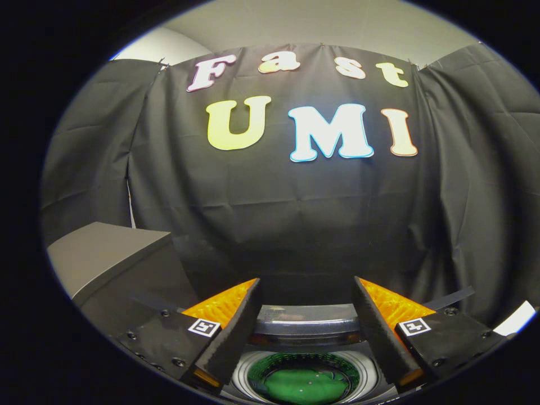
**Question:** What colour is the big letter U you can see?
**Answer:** The letter U is yellow-green.

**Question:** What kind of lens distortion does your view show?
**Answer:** Strong fisheye distortion with dark corners.

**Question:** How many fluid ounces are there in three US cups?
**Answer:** Three US cups hold 24 US fluid ounces.

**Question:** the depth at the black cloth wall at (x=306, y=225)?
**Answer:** The camera is 768 mm from the black cloth wall at (x=306, y=225).

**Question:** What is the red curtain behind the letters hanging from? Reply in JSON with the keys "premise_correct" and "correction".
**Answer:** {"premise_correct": false, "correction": "The curtain behind the letters is black, not red."}

